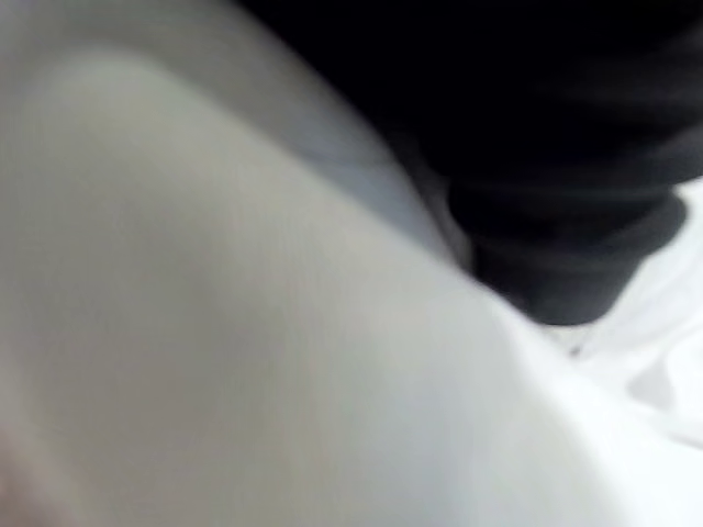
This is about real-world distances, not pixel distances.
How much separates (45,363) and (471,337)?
0.101 metres

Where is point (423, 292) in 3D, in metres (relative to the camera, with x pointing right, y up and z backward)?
(0.015, -0.005, -0.079)

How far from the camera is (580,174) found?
0.064 m

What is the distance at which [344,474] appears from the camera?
7.3cm

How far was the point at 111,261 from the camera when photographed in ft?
0.245

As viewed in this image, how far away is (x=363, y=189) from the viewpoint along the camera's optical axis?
0.079 meters

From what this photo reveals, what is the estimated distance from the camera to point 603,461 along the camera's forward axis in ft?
0.295

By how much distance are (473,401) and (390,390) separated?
21mm

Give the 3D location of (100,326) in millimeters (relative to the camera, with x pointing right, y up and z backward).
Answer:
(-59, -12, -75)

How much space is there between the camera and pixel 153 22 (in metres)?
0.073

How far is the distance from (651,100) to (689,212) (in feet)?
0.130

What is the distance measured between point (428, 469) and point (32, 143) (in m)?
0.116

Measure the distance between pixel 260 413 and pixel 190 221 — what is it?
0.045 meters

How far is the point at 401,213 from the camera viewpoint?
8.1 cm

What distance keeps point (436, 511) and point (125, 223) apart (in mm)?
95

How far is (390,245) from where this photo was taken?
0.079 meters

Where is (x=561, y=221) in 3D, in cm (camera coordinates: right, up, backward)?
(4.5, 1.2, -7.4)

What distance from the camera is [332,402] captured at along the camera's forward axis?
0.242 ft
